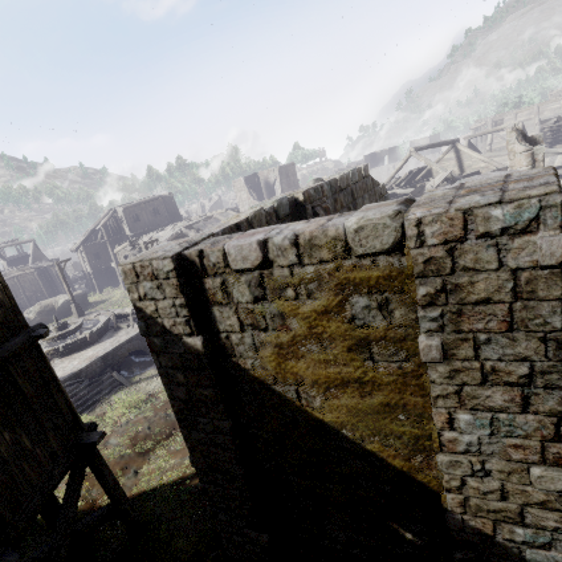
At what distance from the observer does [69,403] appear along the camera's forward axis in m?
9.43

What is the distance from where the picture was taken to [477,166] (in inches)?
1528

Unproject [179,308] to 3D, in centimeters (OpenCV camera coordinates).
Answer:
(-164, 44, 668)

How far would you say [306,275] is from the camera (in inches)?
226

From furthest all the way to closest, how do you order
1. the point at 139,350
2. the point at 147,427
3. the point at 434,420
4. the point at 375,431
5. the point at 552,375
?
the point at 139,350 > the point at 147,427 > the point at 375,431 > the point at 434,420 > the point at 552,375

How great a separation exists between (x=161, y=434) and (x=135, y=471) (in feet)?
7.73

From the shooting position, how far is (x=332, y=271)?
5610mm

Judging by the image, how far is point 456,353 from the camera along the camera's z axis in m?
4.91

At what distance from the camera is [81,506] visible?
13.0m

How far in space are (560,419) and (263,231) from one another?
13.8 feet

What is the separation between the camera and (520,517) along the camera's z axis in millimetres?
5258

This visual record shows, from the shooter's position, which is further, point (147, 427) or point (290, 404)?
point (147, 427)

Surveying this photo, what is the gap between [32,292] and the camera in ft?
158

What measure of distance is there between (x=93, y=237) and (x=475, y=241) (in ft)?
179

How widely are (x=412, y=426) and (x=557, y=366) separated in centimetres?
194

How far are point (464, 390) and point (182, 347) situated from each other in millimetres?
4252

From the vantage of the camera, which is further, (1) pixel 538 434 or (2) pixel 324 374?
(2) pixel 324 374

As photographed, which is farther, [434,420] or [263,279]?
[263,279]

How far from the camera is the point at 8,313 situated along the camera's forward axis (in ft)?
27.6

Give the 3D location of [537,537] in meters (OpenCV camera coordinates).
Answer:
(3.13, 3.15, 5.25)

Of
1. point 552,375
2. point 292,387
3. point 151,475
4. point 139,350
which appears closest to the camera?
point 552,375

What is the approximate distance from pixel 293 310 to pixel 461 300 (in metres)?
2.17

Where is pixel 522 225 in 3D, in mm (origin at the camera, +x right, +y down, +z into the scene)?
(2191, -475, 4268)
